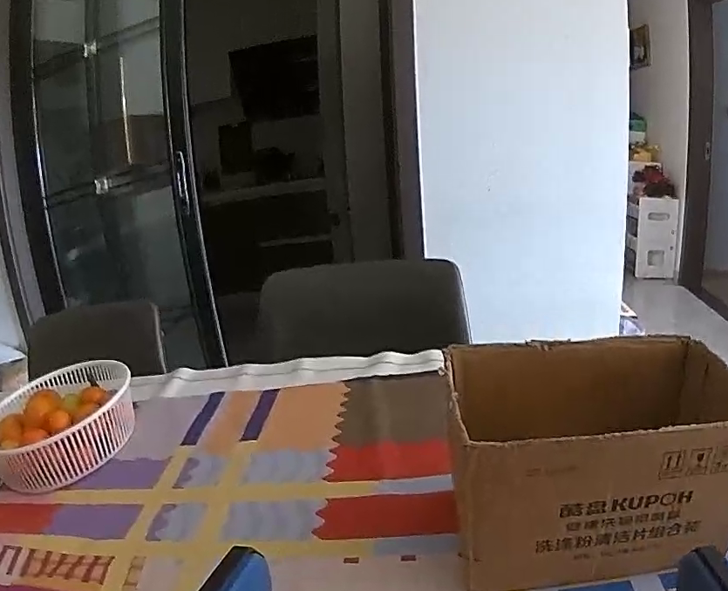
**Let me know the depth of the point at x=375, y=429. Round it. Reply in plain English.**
The point at x=375, y=429 lies at roughly 63cm from the camera.

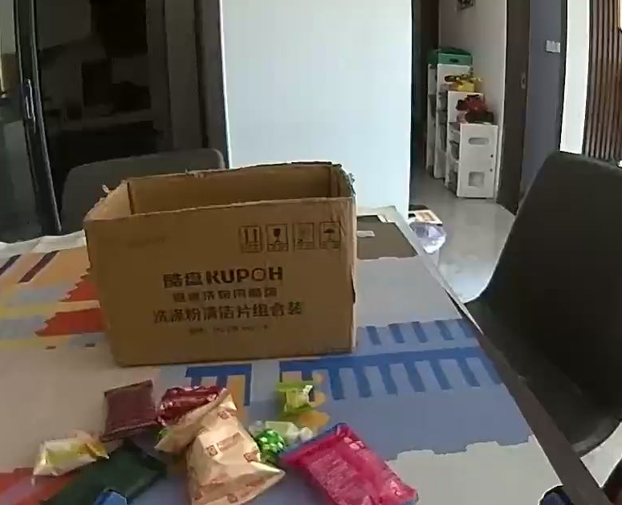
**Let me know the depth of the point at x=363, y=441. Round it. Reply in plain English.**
The point at x=363, y=441 lies at roughly 34cm from the camera.

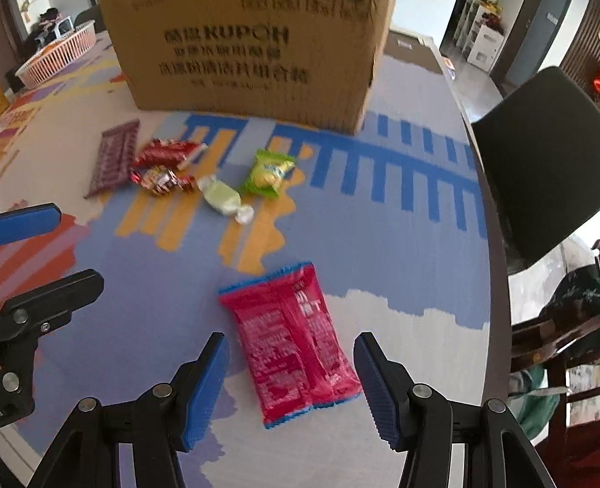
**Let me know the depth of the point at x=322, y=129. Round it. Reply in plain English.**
The point at x=322, y=129 lies at roughly 23cm from the camera.

